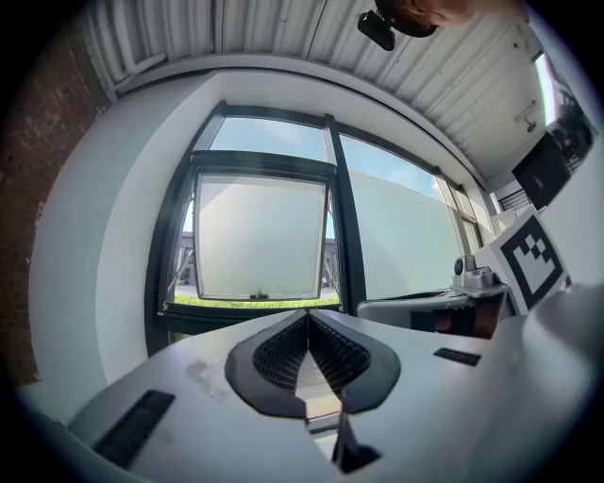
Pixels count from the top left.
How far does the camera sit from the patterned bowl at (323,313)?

I don't see a patterned bowl.

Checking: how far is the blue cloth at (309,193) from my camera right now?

I can't see the blue cloth here.

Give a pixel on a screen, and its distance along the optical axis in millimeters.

(260,236), 842 mm

